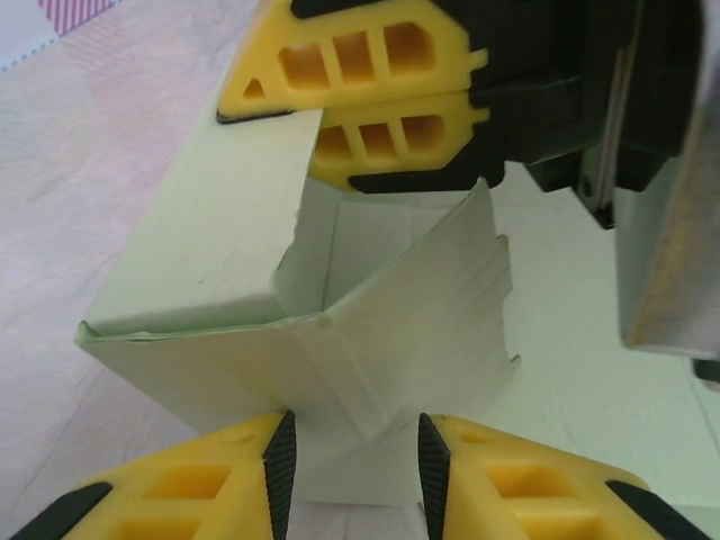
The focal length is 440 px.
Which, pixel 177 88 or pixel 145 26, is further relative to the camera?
pixel 145 26

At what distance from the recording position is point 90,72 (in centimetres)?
38.6

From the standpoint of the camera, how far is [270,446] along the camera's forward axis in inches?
2.90

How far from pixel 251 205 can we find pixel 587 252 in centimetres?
17.9

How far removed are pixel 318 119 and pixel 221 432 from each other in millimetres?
67

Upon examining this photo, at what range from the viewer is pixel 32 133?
0.328 m

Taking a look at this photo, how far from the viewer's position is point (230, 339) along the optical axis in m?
0.070

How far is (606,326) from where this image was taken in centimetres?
18.1

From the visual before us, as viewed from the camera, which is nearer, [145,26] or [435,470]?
[435,470]

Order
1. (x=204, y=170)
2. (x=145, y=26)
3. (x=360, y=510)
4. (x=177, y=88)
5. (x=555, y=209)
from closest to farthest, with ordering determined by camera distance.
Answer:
(x=204, y=170)
(x=360, y=510)
(x=555, y=209)
(x=177, y=88)
(x=145, y=26)

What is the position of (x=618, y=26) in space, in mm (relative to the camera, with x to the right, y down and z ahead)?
(47, -43, 77)

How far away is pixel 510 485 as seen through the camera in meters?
0.066

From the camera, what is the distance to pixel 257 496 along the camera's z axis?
65 mm

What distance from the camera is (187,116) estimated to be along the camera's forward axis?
12.63 inches

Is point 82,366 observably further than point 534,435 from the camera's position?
Yes

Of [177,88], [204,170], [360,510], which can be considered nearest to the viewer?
[204,170]

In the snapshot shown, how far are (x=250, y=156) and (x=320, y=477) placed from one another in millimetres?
88

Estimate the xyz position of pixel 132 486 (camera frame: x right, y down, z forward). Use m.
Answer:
(-0.031, 0.030, 0.062)

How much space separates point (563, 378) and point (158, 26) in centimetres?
48.2

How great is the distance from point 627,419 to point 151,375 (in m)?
0.159

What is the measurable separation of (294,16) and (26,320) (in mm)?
209

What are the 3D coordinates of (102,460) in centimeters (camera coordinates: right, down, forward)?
(-9.5, 7.2, 16.7)

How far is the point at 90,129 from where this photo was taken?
323mm
